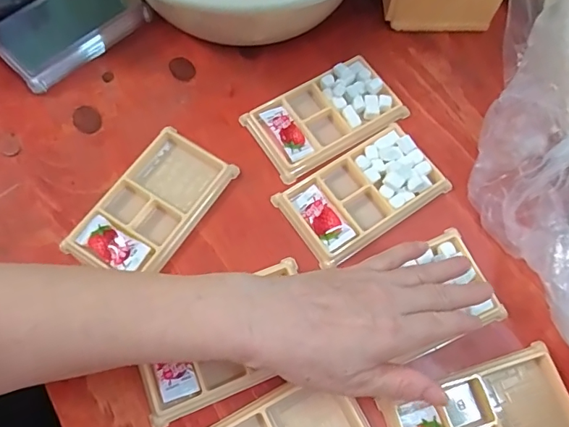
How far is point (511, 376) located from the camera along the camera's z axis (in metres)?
0.354

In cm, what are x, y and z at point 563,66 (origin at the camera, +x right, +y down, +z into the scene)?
(21.5, -11.3, 36.0)

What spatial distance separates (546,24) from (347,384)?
0.316 meters

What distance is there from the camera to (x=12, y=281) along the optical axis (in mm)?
264

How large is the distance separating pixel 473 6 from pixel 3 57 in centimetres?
44.9

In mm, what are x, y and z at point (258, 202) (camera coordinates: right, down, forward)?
(-23, -10, 401)

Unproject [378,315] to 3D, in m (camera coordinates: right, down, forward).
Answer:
(0.058, 0.063, 0.285)

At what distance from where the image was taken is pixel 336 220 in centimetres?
37.8

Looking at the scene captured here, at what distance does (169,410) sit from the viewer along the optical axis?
1.073ft

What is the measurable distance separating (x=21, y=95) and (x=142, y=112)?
116 millimetres

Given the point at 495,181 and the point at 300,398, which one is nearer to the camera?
the point at 300,398

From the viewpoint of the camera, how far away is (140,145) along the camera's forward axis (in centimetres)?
41.4

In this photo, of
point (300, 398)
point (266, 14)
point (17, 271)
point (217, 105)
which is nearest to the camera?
point (17, 271)

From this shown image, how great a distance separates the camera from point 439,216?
0.404 m

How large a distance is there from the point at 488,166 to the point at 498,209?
3.8cm

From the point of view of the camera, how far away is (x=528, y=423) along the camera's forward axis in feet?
1.134

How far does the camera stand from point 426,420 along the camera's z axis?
0.332 meters

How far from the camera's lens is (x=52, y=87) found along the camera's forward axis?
43.3 cm

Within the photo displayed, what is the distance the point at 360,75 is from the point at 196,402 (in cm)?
31.7

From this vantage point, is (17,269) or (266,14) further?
(266,14)

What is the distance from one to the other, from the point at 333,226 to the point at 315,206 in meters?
0.024

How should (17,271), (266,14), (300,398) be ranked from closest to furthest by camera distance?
(17,271), (300,398), (266,14)

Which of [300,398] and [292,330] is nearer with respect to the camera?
[292,330]
